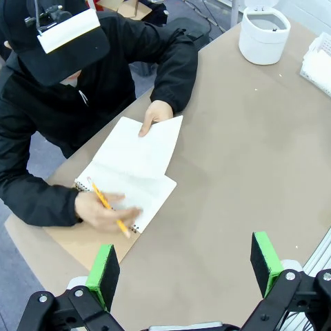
**Using depth, how far is the notebook page at pixel (150, 194) from the sheet at pixel (143, 144) in cm? Number only.**
11.9

**camera to the sheet at pixel (143, 144) distance pls
(in cm) Number only.**
58.9

**Distance of the notebook page at pixel (150, 194) from the lens in cm? Number only.**
56.6

**I'd like to know which is nearer the camera: the point at (65, 153) or the point at (134, 132).**
point at (134, 132)

**Guess how far the point at (222, 200) is from the lens. (in cm) Number only.**
54.7

**How far is the point at (73, 221) from me, looking through this camera in cm? Number only.**
52.2

**depth of the point at (280, 141)
(in cm) Number only.**
58.8

